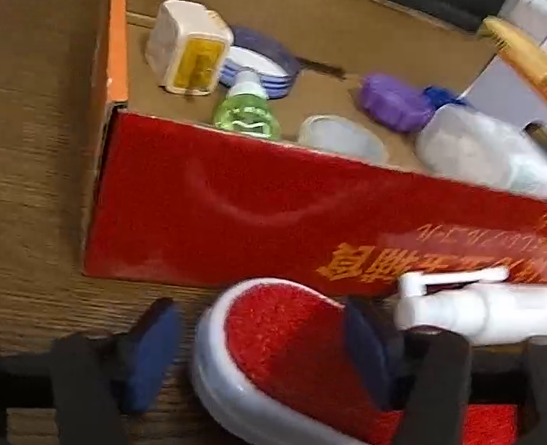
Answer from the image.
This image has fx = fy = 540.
At what distance from the camera does the red box seen at <339, 208> appear?
1) 25.2 inches
2) 13.4 inches
3) 7.2 inches
3)
At what distance from the camera does point <130, 324> appear?
1) 9.8 inches
2) 7.0 inches
3) 13.7 inches
4) 5.0 inches
2)
At what distance from the camera does point <483, 278> appear?
1) 5.7 inches
2) 9.1 inches
3) 14.4 inches
2)
At what distance from the camera does point <345, 12> appear?
1) 49.6 inches
2) 27.0 inches
3) 14.7 inches
4) 8.0 inches
3)
At what distance from the camera does point <310, 435> appear?
1) 5.3 inches
2) 28.5 inches
3) 16.3 inches
4) 9.3 inches
1)
